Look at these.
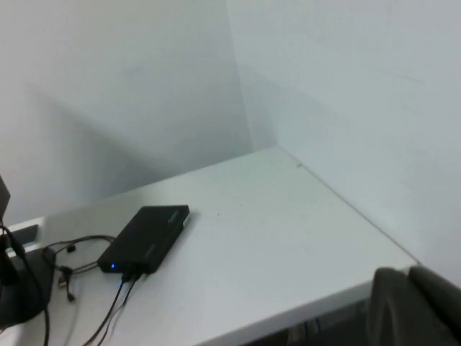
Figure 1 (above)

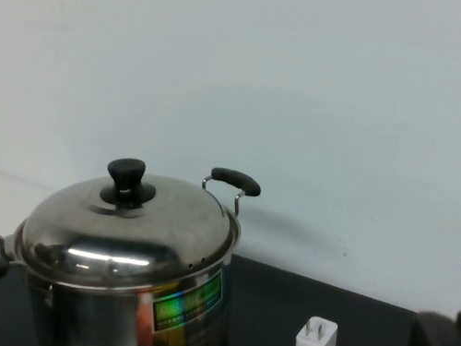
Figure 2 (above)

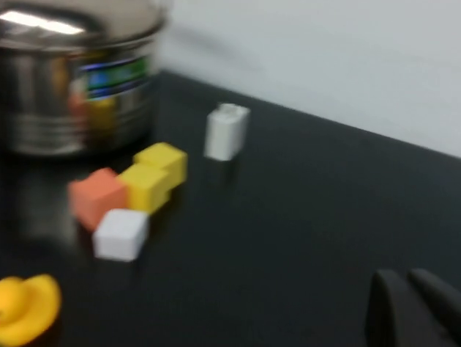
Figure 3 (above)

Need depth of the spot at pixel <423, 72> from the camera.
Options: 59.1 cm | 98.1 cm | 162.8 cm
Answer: 59.1 cm
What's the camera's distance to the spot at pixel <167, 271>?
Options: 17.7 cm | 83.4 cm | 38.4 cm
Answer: 38.4 cm
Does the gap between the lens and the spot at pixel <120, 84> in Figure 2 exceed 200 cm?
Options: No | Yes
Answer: No
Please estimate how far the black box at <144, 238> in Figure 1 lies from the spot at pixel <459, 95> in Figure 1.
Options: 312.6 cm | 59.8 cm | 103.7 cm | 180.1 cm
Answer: 59.8 cm
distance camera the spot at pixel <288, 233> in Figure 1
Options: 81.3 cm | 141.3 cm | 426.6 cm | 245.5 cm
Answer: 81.3 cm
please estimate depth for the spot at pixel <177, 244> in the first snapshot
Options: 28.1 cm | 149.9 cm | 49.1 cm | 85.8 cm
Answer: 85.8 cm
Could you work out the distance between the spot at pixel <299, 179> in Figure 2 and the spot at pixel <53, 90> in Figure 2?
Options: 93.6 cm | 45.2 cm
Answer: 45.2 cm
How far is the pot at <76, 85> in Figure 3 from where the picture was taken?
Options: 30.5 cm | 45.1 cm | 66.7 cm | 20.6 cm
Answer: 45.1 cm
